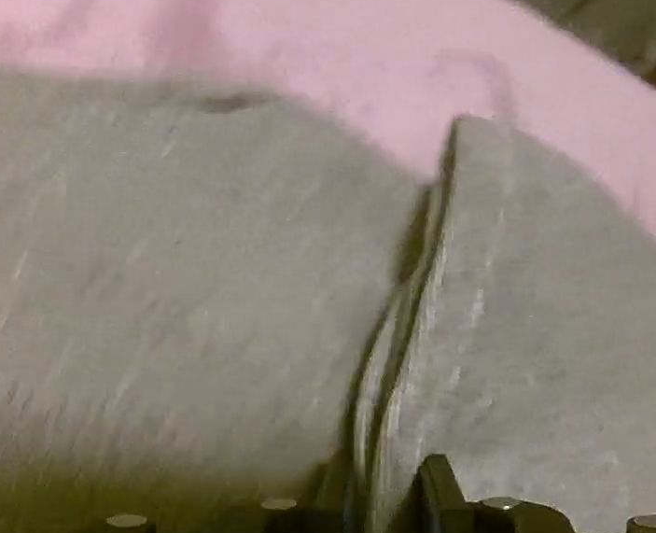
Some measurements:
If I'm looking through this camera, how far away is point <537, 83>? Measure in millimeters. 342mm
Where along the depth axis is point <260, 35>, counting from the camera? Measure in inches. 10.7in
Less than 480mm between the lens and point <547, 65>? Yes
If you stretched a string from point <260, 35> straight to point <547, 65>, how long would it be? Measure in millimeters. 172mm
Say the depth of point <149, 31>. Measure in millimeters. 247mm
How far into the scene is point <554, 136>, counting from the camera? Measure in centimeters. 31.8cm
